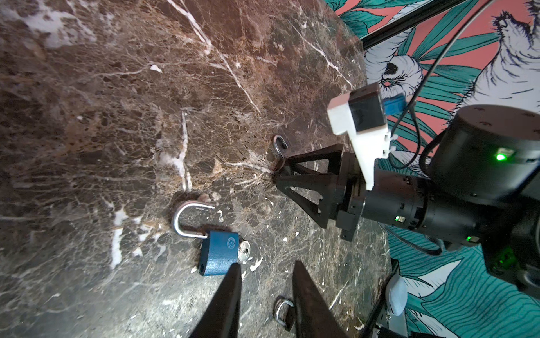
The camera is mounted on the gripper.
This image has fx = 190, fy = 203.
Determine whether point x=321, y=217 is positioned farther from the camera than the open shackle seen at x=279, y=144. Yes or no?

no

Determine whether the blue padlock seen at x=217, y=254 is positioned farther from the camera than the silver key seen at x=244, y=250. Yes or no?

no

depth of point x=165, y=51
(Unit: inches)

7.0in

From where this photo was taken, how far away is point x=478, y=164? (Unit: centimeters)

14.7cm

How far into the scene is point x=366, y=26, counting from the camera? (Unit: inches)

24.0in

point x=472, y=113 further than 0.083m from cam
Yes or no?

yes

